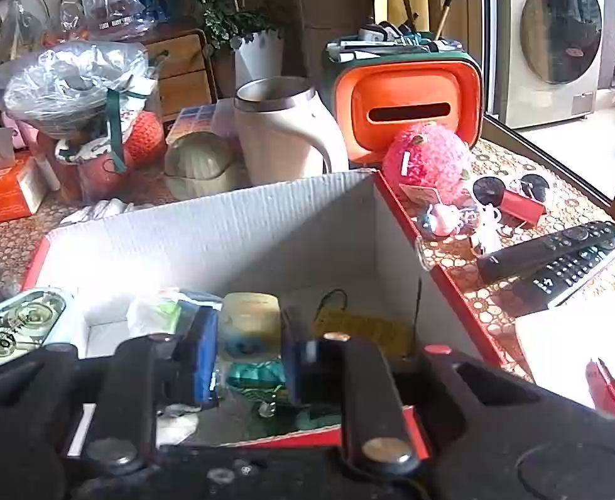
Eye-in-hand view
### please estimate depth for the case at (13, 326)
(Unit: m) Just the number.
0.179

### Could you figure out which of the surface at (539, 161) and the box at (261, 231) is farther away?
surface at (539, 161)

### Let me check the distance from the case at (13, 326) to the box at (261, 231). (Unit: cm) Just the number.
22.8

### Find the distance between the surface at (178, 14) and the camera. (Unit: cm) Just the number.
164.7

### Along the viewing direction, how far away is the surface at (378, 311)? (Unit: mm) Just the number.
390

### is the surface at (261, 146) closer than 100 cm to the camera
yes

